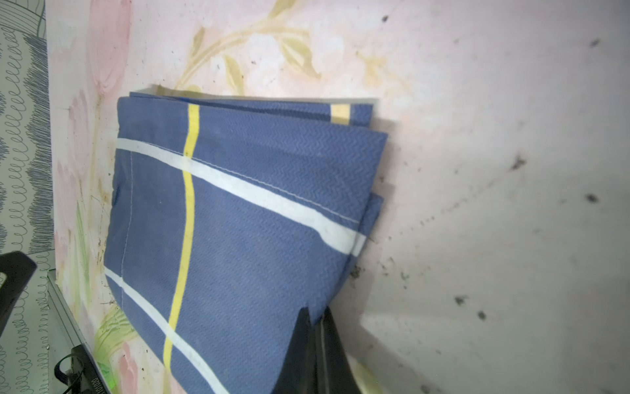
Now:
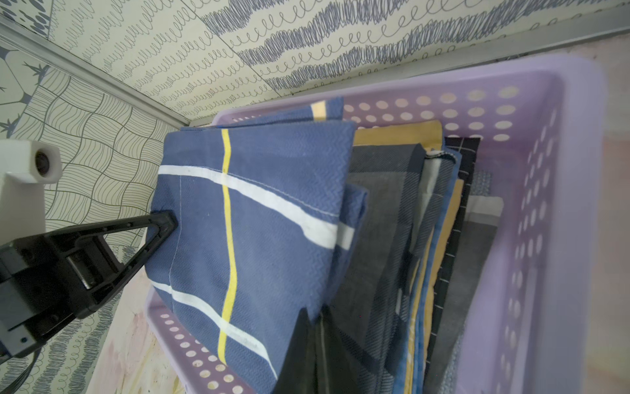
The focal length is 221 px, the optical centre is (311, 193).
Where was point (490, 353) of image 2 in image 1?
out of view
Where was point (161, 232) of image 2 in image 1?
moved
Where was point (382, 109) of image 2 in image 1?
out of view
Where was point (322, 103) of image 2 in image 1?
moved
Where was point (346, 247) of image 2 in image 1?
moved
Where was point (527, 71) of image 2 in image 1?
out of view
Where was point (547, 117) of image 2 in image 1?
out of view
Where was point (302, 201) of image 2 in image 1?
moved
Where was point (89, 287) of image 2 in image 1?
moved
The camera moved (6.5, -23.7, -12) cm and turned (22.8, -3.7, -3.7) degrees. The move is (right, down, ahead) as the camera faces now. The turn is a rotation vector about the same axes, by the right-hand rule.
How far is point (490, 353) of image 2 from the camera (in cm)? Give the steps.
In image 1: out of view, so can't triangulate
Estimated depth ≈ 14.7 cm
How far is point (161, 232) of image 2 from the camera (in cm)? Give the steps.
In image 1: it moved, so can't triangulate
Estimated depth ≈ 20.8 cm
